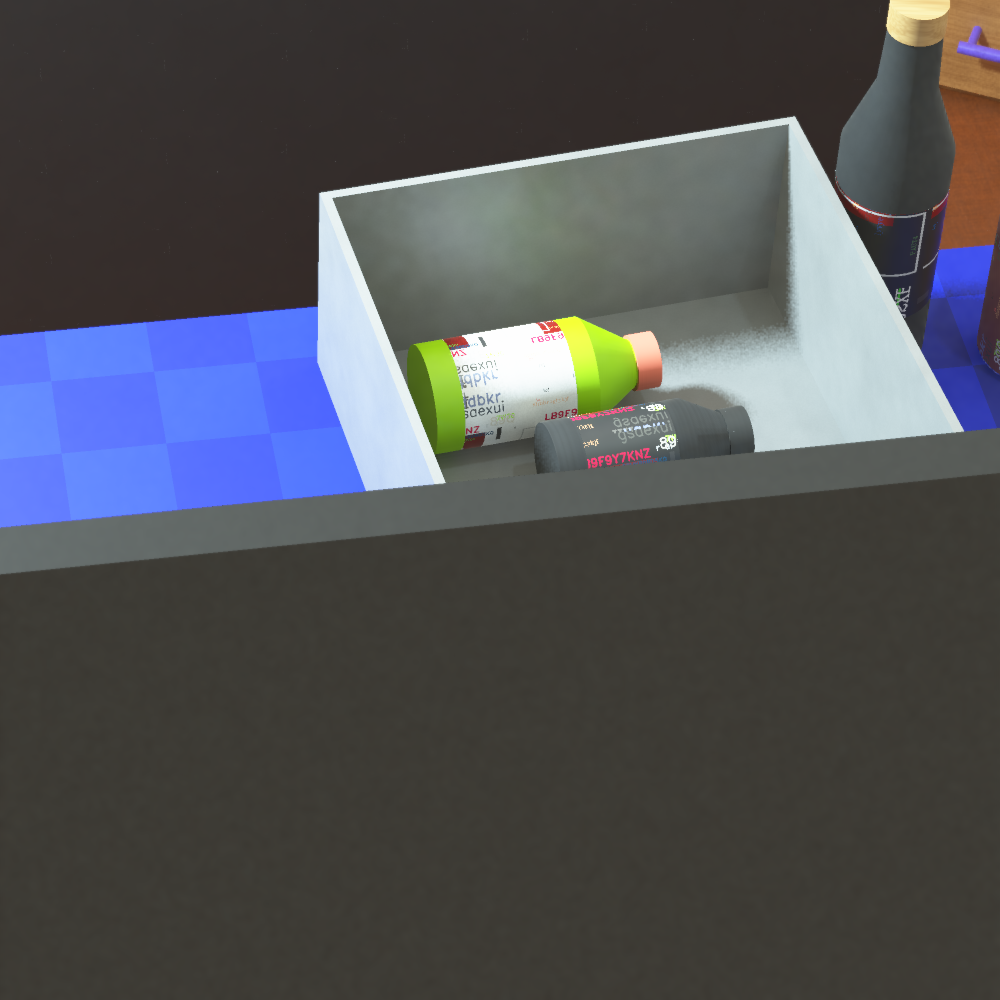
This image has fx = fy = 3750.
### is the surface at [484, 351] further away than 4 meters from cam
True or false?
False.

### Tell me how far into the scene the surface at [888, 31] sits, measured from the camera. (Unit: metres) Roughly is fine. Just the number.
1.9

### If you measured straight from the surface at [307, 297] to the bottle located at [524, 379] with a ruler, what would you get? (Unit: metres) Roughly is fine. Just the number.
0.6

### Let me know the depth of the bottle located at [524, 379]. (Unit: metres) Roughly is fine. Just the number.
1.9

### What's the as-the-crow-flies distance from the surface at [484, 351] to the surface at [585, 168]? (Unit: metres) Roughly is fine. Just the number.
0.1

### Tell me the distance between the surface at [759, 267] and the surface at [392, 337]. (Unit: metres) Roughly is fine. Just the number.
0.2

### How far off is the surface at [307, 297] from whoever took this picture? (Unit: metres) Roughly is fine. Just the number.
2.5

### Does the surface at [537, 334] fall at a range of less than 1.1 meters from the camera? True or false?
False.

